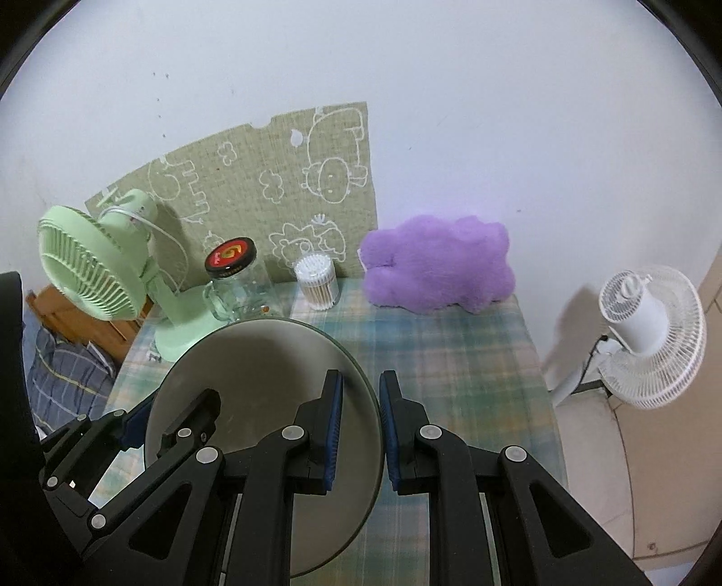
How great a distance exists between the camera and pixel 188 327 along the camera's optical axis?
40.6 centimetres

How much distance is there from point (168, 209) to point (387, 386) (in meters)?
0.476

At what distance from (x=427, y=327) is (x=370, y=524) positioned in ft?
0.857

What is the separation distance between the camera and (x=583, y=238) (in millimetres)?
376

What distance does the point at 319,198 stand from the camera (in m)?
0.375

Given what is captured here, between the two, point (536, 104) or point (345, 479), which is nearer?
point (345, 479)

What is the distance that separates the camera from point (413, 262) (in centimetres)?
36.0

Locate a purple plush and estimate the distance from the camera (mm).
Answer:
(437, 266), 346 mm

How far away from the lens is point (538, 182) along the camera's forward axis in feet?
1.052

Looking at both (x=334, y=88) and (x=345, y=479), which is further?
(x=334, y=88)

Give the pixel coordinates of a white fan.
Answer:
(650, 328)

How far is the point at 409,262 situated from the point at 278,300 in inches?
7.44

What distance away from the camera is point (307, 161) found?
332 mm

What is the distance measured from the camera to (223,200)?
372 millimetres

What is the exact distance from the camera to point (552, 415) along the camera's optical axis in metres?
0.261

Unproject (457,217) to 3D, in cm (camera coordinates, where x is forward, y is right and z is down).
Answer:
(38.2, 14.6, -13.6)

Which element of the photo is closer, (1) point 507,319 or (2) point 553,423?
(2) point 553,423

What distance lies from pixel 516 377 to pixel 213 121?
20.67 inches

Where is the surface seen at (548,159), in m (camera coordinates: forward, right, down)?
(0.290, 0.275, -0.215)
